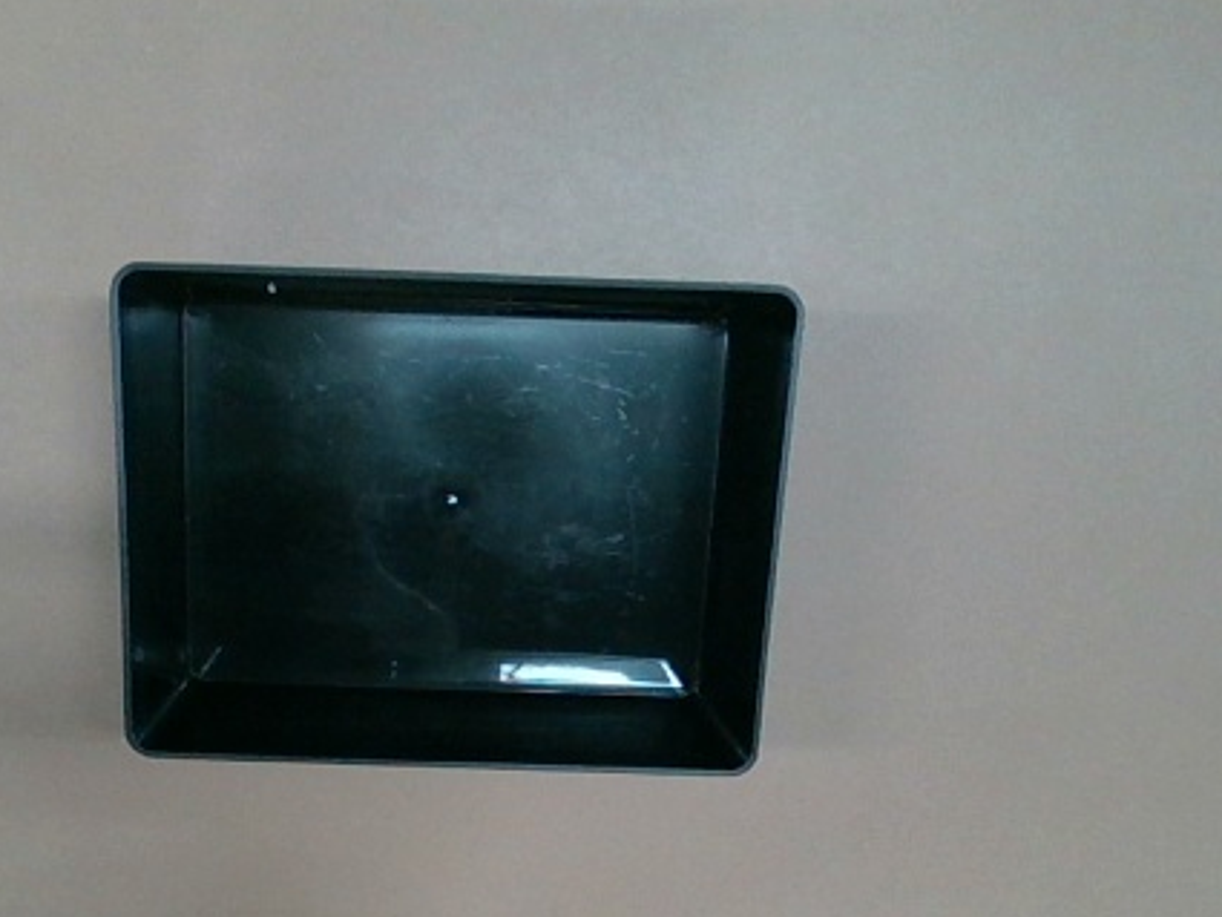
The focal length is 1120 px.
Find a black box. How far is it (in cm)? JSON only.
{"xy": [452, 521], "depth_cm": 63.8}
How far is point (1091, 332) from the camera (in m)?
0.605
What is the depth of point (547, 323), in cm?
61.0
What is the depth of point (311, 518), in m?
0.638
